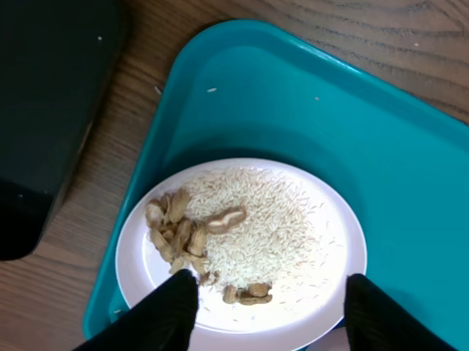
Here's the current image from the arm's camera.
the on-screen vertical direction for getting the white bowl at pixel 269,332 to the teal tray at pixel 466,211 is up
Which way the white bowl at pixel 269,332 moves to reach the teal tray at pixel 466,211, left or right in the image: right.
